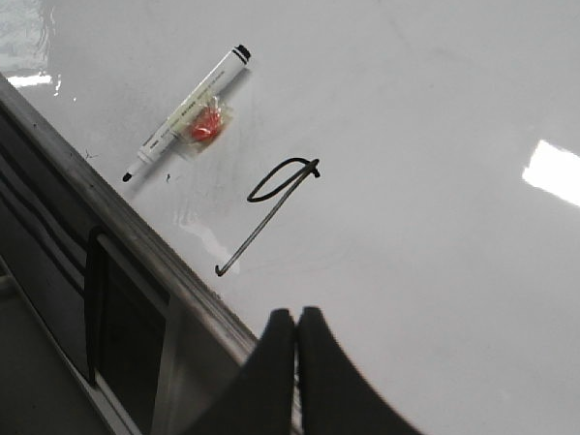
- How long would a straight line from point 401,363 to point 501,167 be in mm?
= 134
- Which is nearer in depth, point 473,295 or point 45,424?
= point 473,295
- How far does the camera sit from point 501,167 in mm?
= 292
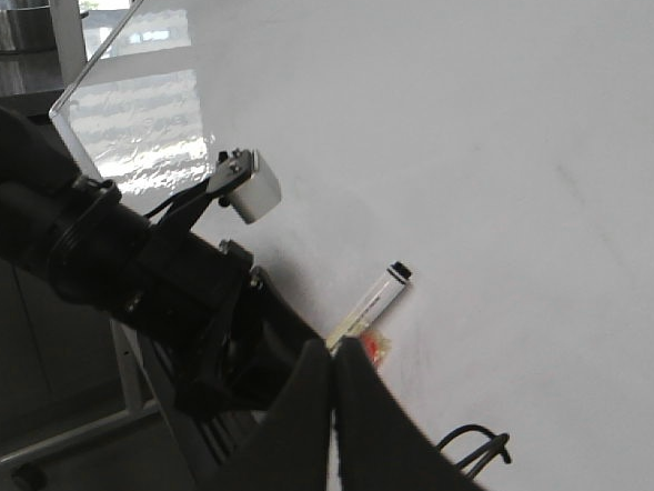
- How long would a straight line from point 175,310 to point 419,368 be in mm?
= 145
- Which is nearer in depth, point 506,179 or point 175,310?
= point 175,310
- How far does the camera sit from point 519,137 in mm?
= 339
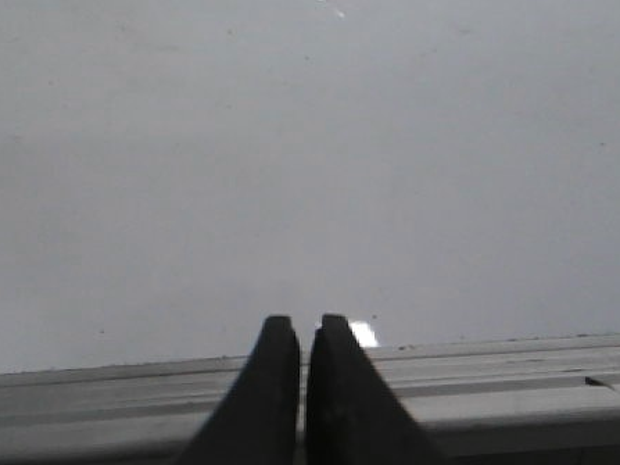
- How long would a straight line from point 318,74 to point 526,64 be in mm?
= 56
- How far does the camera sit from point 318,74 in mm?
= 178
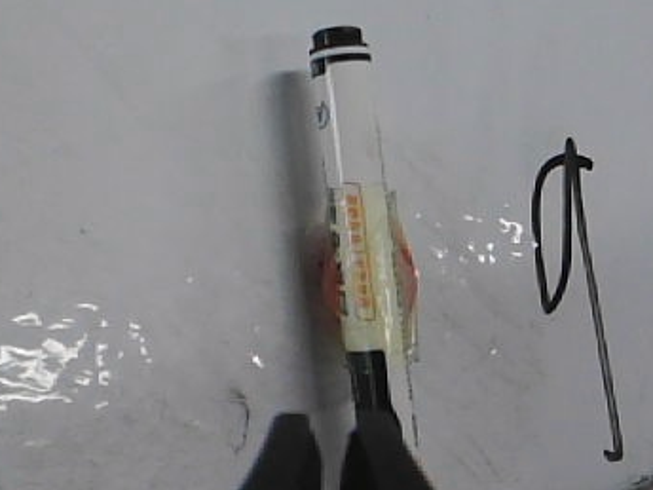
- How long would a straight line from point 38,435 to point 164,166 be in mm?
= 67
- How far does the camera sit from point 374,432 in mm?
= 106
